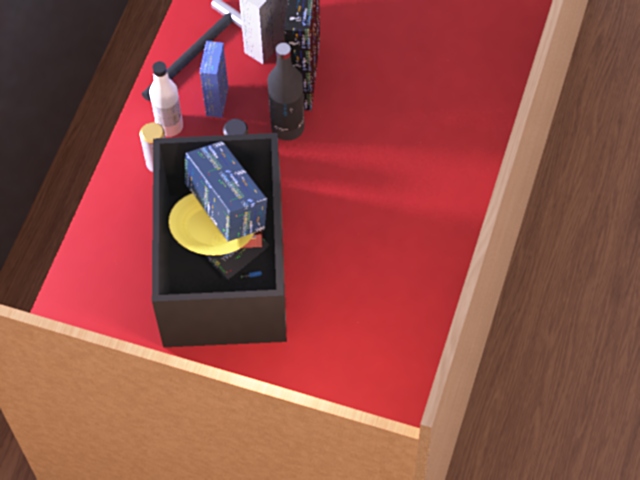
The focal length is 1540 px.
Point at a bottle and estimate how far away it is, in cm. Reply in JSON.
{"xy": [165, 101], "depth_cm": 335.9}
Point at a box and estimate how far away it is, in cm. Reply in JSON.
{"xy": [225, 191], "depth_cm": 310.6}
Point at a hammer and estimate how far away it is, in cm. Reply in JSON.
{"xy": [200, 43], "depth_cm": 357.3}
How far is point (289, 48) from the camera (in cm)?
322.6
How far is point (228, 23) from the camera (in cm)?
360.9
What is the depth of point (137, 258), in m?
3.335
